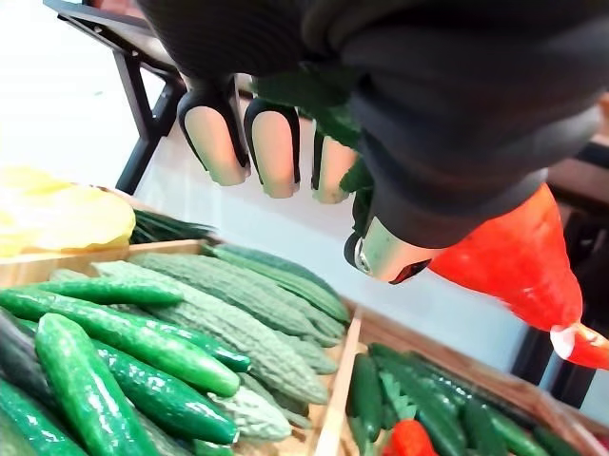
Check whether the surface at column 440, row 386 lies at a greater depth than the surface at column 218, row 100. yes
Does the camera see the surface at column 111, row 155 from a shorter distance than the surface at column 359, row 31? no
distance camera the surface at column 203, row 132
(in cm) approx. 10.6 cm
